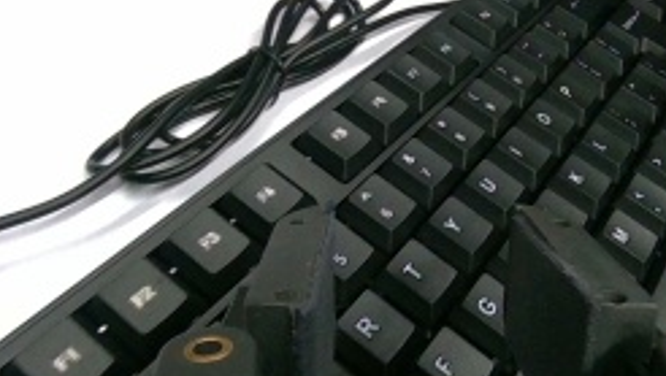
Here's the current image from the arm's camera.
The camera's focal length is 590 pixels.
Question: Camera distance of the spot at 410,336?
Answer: 13.0 cm.

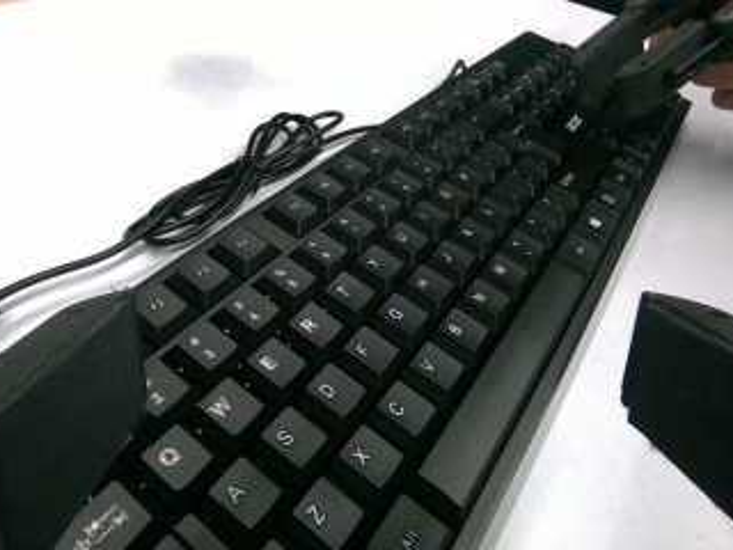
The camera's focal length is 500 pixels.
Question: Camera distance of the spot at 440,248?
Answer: 19.8 cm.

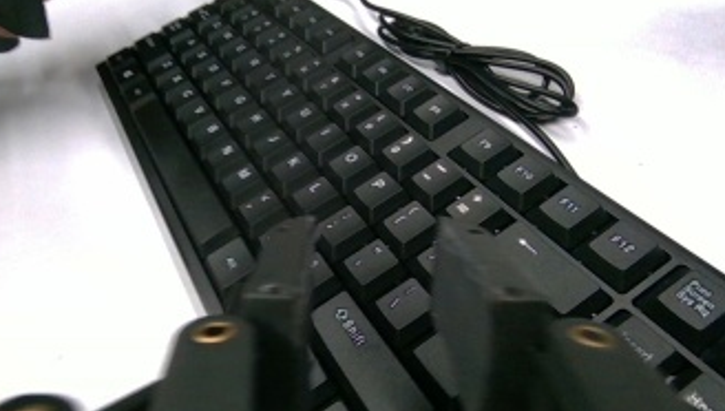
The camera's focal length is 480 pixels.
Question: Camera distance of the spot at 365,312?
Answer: 15.4 cm.

